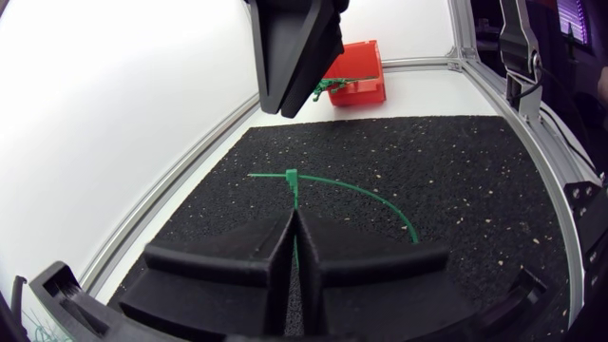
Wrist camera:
Find the distance between pixel (118,152) and the camera. Use m. A rough figure will do.
0.35 meters.

Find the distance between pixel (150,210) and the camera. Use m. A rough figure will do.
0.37 meters.

Find the distance between pixel (220,104) and the camera. Use m. A rough figure will do.
0.62 meters.

Find the distance between pixel (454,115) and the camera. Use m. A rough figure will do.
0.32 meters.

Find the distance between pixel (299,66) and the camera. Use m. A rough figure will do.
0.11 meters.

Find the distance between pixel (442,132) and the camera. Use m. A rough figure will do.
0.29 meters.

Estimate the real-world distance between pixel (119,129) and pixel (118,152). Use m. A rough figure will do.
0.05 meters.

What's the distance from my viewpoint to pixel (119,129)? Use m. A rough figure will do.
0.35 meters.

